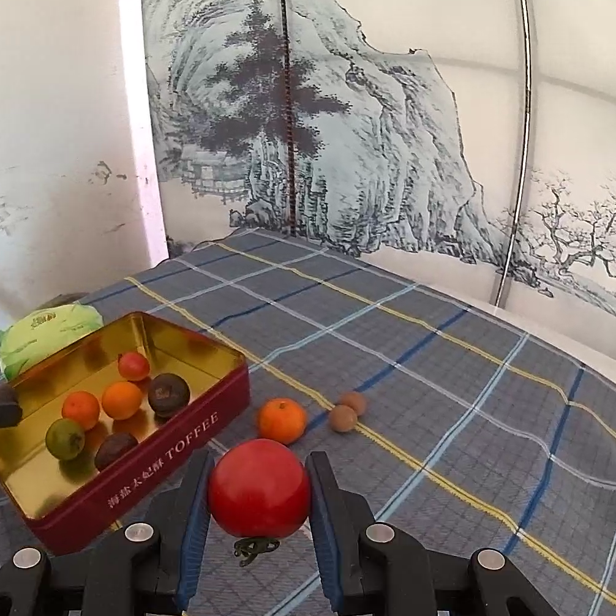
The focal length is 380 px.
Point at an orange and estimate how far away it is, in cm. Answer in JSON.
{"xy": [280, 421], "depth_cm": 30.6}
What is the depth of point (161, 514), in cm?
8.9
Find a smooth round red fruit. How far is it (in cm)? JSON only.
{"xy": [260, 484], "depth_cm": 10.3}
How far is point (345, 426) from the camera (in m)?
0.32
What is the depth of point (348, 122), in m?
0.64
